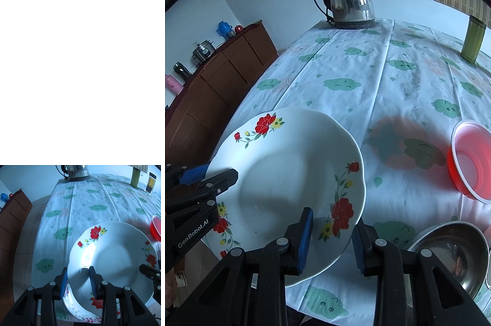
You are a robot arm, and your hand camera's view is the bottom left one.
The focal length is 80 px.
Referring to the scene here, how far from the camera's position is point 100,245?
0.472 feet

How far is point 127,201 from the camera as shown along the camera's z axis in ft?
0.875

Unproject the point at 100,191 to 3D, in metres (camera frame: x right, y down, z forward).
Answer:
(0.106, -0.283, 0.311)

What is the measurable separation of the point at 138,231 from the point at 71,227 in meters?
0.195

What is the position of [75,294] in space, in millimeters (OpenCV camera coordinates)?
(-7, 70, 92)

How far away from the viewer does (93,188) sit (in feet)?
1.090

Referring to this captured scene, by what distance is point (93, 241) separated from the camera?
140mm

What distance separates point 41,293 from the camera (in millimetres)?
60

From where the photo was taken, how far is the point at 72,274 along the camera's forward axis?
0.351 ft

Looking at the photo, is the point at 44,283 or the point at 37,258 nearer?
the point at 44,283

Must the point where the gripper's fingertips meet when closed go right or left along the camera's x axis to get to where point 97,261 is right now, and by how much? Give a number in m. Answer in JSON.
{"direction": "right", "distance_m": 0.036}

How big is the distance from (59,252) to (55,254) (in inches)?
0.61

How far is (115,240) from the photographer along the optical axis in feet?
0.472

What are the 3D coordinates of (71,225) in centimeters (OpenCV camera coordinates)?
(-3.1, -6.6, 24.7)

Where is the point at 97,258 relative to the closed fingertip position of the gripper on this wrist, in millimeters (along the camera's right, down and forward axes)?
(36, -18, 12)

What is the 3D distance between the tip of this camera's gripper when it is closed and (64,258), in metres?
0.091

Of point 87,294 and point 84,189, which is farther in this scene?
point 84,189

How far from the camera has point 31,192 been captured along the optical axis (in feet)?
4.640

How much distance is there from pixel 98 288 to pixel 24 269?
5.117 ft

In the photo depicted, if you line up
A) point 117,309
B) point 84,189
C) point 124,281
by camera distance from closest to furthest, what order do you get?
point 117,309 < point 124,281 < point 84,189

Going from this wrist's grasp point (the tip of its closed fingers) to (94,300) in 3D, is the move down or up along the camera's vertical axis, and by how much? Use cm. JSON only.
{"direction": "down", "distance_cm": 4.4}

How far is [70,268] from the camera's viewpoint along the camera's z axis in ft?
0.360

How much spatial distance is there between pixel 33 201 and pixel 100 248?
2575 millimetres

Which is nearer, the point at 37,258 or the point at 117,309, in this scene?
the point at 117,309

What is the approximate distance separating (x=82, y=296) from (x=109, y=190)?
467 mm

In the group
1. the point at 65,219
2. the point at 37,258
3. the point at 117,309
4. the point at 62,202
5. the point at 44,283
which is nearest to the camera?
the point at 117,309

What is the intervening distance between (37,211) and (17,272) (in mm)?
1567
